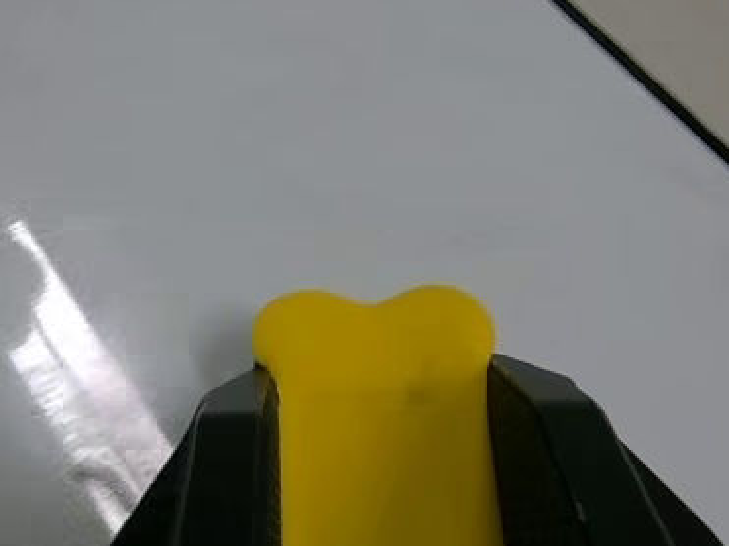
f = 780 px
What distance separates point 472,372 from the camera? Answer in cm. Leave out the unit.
9.5
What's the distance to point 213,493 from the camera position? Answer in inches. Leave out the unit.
2.6
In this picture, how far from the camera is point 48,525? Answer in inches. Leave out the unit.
3.9
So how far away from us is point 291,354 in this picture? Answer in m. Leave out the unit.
0.095
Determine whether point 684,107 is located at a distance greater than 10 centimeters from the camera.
Yes.
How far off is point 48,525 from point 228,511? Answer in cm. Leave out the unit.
4.9
